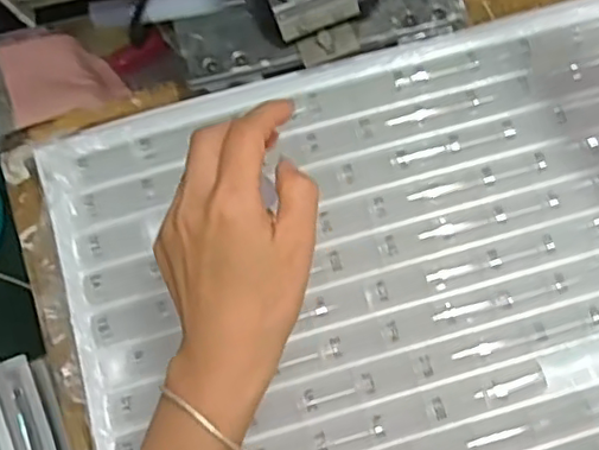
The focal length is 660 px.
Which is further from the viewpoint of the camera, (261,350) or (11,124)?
(11,124)

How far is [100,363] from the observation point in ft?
1.465

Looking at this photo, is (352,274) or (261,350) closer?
(261,350)

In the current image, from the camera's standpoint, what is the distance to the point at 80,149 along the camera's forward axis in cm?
46.8

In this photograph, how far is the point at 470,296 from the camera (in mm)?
414

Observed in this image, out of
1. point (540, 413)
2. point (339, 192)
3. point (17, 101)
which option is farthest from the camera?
point (17, 101)

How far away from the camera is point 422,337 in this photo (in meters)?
0.413

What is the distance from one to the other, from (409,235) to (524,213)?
7.8 centimetres

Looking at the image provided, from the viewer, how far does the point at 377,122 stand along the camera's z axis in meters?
0.443

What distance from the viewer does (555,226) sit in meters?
0.412

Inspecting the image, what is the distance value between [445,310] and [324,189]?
0.113m

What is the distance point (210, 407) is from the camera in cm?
30.1

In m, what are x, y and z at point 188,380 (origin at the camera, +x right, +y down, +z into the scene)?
(-0.048, 0.070, 0.308)

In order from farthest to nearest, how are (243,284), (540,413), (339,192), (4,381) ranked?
(4,381) → (339,192) → (540,413) → (243,284)

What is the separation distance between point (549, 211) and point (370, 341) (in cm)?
14.6

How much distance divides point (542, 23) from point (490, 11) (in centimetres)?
5.0

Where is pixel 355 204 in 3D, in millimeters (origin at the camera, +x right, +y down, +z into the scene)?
(39, -13, 434)

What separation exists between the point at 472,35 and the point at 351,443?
0.955 feet

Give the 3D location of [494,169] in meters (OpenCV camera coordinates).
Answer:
(0.132, -0.037, 0.428)

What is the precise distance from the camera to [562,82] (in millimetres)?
427

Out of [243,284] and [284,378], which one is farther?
[284,378]

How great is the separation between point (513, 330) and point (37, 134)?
362mm

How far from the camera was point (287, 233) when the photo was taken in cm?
31.0
